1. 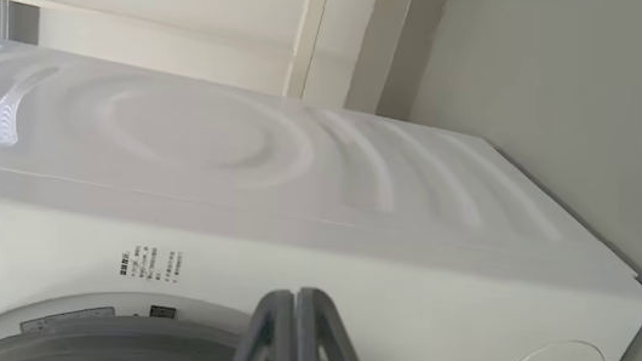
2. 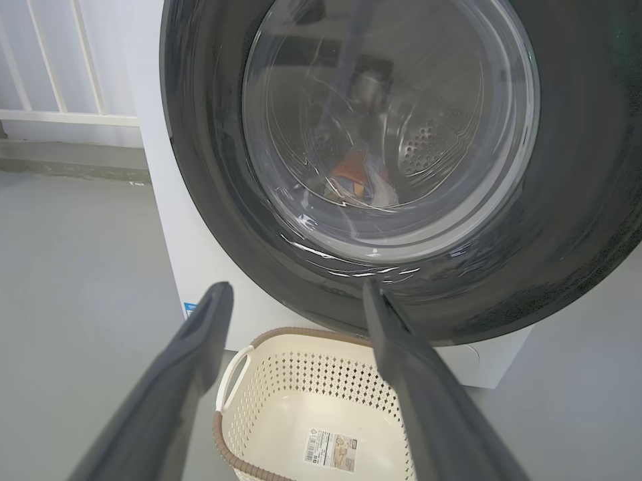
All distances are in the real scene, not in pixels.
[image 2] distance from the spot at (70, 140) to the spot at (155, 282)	87.6 centimetres
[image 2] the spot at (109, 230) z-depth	92.2 centimetres
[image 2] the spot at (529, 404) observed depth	54.8 centimetres
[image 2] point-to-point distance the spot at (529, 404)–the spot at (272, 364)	43.1 centimetres
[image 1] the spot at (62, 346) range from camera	39.0 centimetres
